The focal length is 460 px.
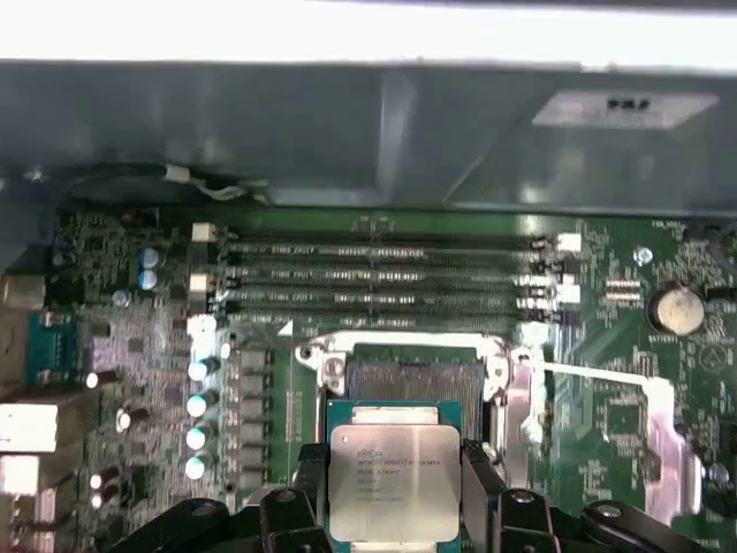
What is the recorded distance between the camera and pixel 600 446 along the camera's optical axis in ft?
0.650

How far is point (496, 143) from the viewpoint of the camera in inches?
4.42

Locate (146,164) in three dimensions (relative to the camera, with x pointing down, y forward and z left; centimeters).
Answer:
(-3.8, 14.7, 7.1)

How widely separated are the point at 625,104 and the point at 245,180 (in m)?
0.123

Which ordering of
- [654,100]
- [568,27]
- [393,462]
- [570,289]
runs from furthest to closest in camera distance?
[570,289]
[393,462]
[654,100]
[568,27]

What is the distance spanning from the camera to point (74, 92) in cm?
9.1

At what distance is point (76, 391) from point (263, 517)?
0.132 meters

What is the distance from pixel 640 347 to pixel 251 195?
0.591 ft

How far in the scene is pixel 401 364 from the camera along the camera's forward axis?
19.6 cm

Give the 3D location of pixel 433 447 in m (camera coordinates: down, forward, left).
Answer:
(0.054, 0.149, -0.022)

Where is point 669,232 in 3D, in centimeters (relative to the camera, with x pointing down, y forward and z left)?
(-2.2, 20.0, -13.4)

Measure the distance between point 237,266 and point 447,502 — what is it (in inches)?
4.84

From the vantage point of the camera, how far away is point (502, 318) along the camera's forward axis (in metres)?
0.197

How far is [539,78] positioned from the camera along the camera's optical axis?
3.06 inches

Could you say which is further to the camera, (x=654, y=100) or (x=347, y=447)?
(x=347, y=447)

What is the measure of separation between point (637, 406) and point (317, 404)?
14.0 centimetres

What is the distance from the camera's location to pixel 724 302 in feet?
0.655

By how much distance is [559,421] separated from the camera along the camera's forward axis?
19.8cm

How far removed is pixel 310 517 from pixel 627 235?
176mm

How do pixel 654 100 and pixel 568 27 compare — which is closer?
pixel 568 27

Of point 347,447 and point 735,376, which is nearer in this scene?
point 347,447

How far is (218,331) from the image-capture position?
199 mm

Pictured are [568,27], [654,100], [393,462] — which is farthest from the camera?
[393,462]
